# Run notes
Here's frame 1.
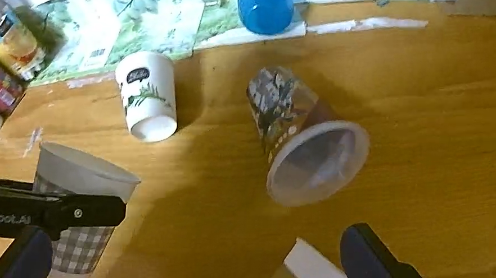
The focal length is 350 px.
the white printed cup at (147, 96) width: 5.9 cm
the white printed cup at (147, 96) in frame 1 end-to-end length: 10.4 cm
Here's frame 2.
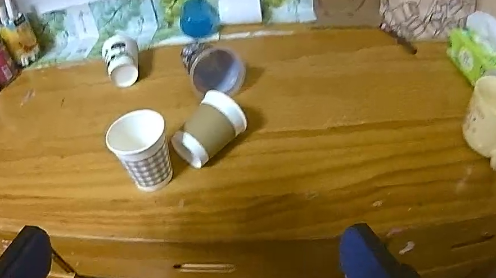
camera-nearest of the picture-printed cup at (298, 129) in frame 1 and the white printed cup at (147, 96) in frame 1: the picture-printed cup
